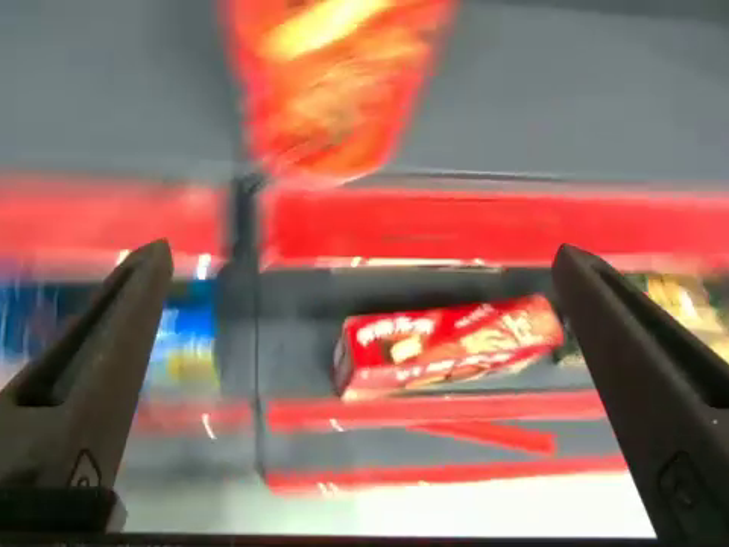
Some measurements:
- red box position in the image: [445, 348]
- point [120, 155] z distance from camera: 8.5 in
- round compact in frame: no
